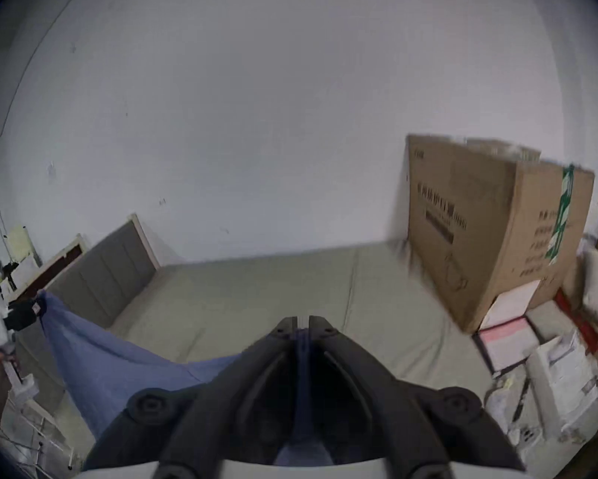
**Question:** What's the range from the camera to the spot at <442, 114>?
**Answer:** About 69.0 cm.

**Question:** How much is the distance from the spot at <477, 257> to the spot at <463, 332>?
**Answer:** About 24.4 cm.

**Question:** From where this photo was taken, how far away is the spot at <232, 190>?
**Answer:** About 95.2 cm.

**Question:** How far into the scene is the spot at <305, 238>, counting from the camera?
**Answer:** About 104.5 cm.

